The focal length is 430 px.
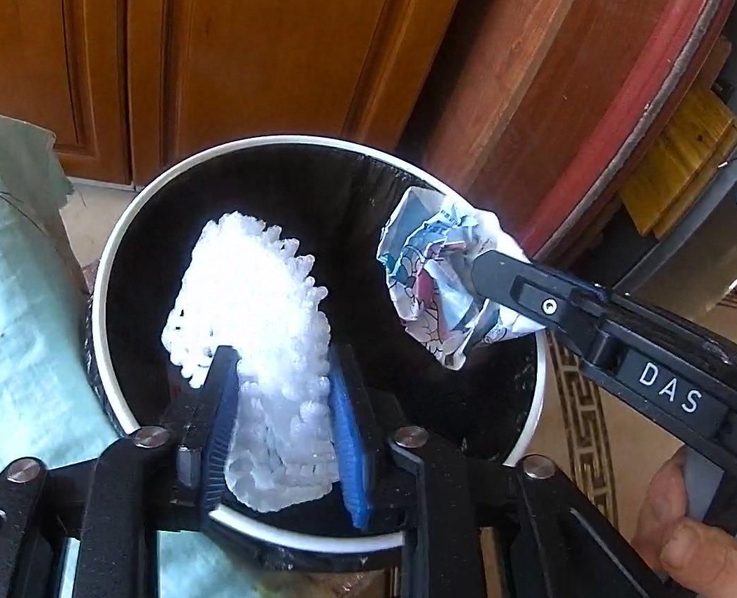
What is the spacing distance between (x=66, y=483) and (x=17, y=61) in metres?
0.741

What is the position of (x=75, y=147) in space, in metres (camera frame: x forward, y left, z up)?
(0.609, 0.518, 0.267)

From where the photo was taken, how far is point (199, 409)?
85 mm

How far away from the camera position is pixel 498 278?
0.163 m

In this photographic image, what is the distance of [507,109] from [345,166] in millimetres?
384

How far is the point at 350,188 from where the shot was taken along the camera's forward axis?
25.1 cm

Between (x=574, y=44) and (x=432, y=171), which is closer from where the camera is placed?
(x=574, y=44)

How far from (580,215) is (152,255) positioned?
34.9 cm

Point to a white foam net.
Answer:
(253, 292)

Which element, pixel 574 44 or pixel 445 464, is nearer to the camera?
pixel 445 464

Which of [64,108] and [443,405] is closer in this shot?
[443,405]

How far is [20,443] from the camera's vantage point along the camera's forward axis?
0.372 feet

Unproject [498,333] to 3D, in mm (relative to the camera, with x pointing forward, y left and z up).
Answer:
(174, -54, -15)

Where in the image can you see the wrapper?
(428,271)

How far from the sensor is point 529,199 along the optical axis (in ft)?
1.426

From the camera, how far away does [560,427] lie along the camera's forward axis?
0.833 meters

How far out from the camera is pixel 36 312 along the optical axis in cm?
14.3

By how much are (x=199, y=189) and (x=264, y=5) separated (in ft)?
1.410

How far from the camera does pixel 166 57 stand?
1.657 feet

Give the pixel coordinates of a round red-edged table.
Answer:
(670, 19)
